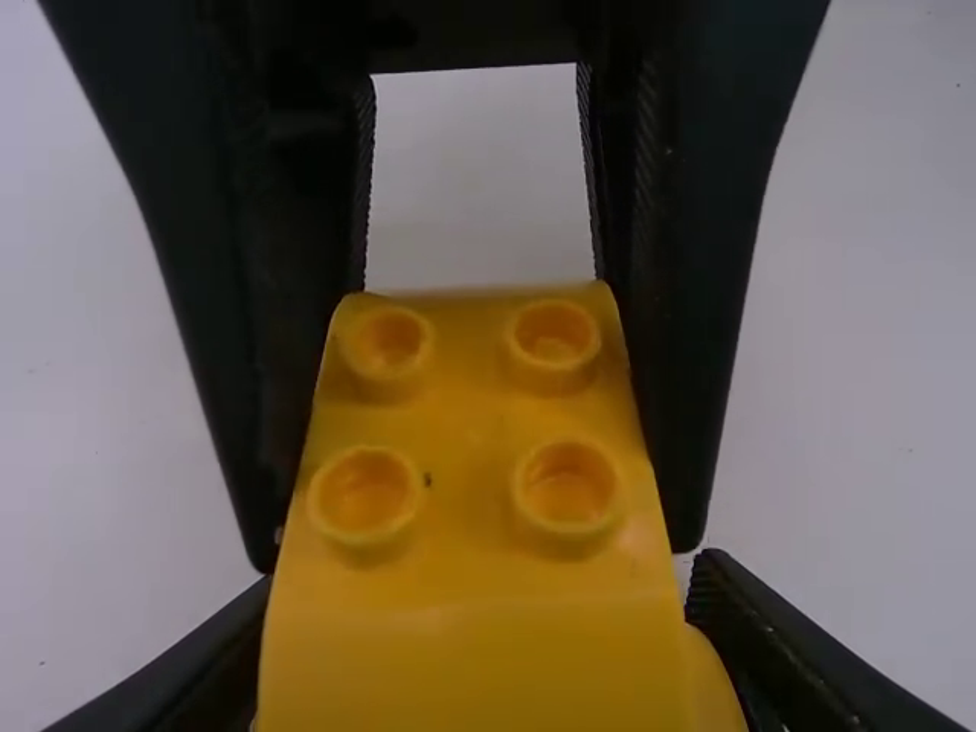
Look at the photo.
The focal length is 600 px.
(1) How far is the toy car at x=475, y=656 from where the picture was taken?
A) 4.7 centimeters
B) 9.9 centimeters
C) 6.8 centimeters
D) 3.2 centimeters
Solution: A
